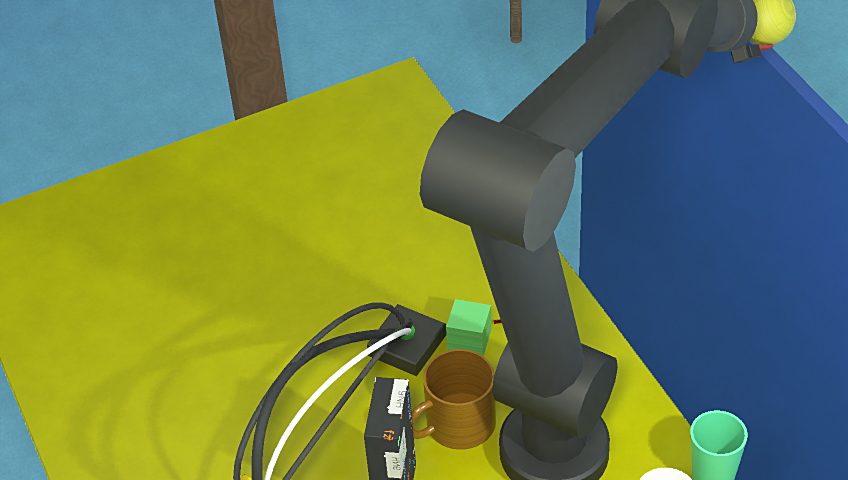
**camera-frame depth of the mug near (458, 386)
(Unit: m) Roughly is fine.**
2.1

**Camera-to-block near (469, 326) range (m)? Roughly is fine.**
2.2

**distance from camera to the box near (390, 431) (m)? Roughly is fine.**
1.9

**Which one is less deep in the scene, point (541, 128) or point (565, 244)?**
point (541, 128)

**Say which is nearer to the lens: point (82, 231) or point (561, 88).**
point (561, 88)

